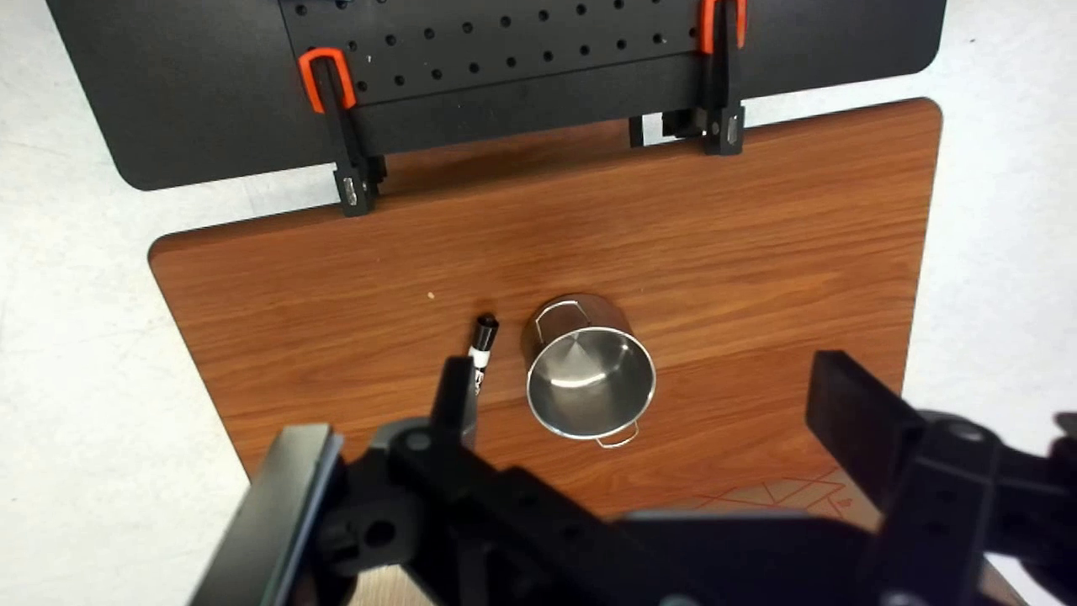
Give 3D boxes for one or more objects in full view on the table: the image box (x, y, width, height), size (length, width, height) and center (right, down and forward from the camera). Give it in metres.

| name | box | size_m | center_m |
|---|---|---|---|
| stainless steel pot | [522, 294, 134, 154] | [0.161, 0.094, 0.069] | [0.037, 0.069, 0.485] |

